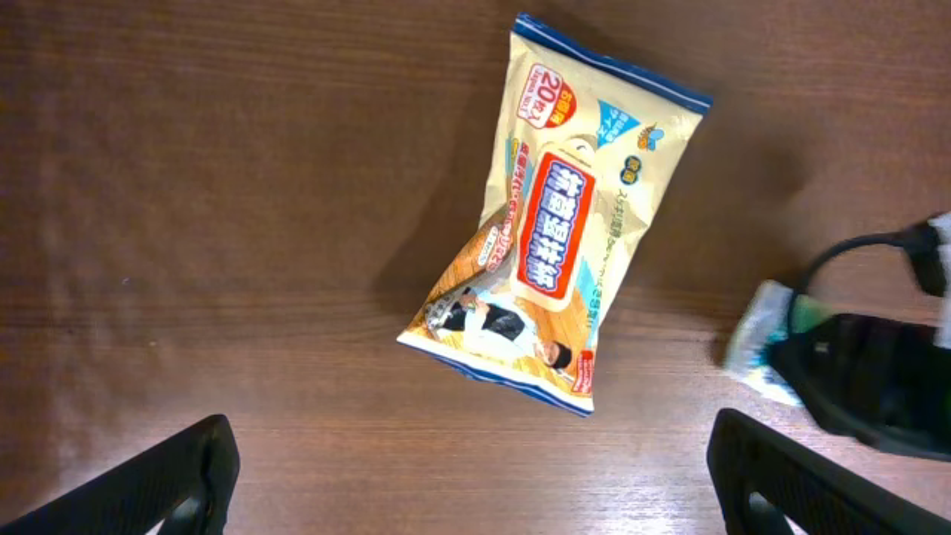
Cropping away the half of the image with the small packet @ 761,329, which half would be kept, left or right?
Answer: Left.
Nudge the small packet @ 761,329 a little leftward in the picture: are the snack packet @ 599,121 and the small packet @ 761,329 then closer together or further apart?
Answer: Closer together.
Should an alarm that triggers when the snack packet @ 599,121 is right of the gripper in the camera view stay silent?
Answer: No.
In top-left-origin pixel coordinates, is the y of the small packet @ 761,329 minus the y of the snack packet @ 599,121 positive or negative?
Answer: Positive.
